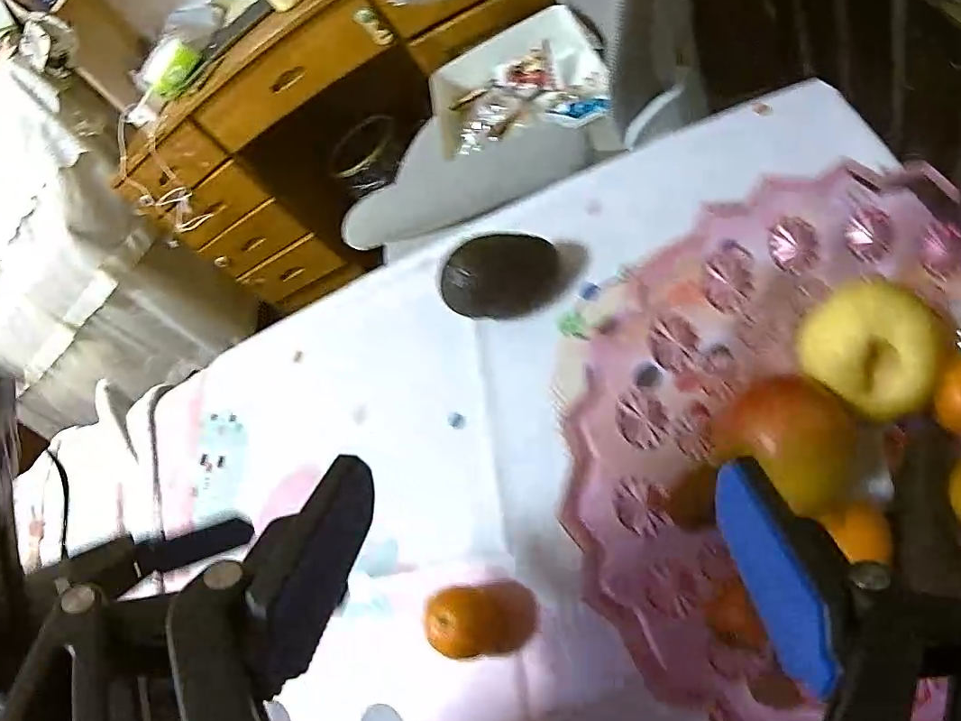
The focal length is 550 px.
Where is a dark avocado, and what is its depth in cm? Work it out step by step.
Pixel: (495, 277)
Endpoints: (500, 234), (500, 318)
Apparent size = 318 - 234 = 84 px
Physical size ≈ 5.6 cm
Distance from the camera = focal length · physical size / apparent size = 550 · 5.6 / 84 = 36.7 cm
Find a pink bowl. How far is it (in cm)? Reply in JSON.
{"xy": [705, 318], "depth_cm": 27.7}
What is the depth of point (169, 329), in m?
1.36
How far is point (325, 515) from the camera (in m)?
0.09
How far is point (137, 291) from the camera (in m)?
1.21
